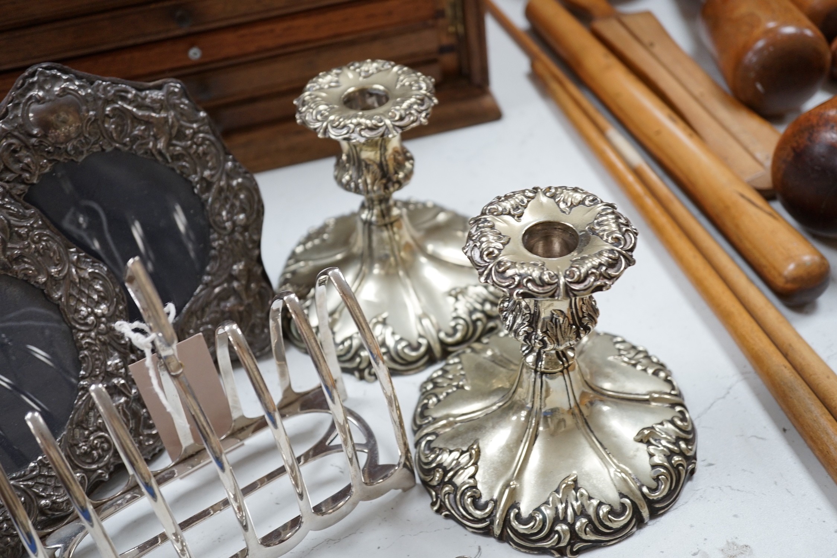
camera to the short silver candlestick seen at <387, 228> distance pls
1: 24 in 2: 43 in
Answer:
1
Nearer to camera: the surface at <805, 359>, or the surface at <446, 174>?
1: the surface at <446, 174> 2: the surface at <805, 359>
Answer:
2
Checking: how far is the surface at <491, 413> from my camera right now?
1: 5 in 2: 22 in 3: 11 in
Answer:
2
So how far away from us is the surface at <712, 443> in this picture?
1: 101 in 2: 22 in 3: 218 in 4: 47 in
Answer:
2
